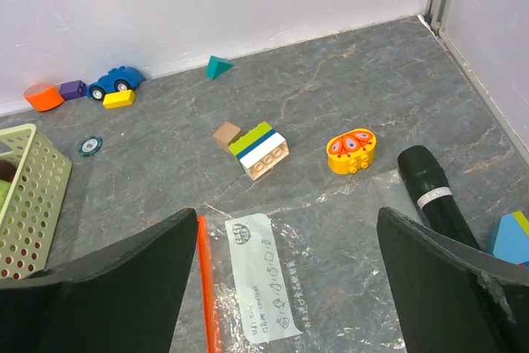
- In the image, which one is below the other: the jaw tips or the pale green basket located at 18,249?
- The pale green basket located at 18,249
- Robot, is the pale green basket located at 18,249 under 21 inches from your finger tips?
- Yes
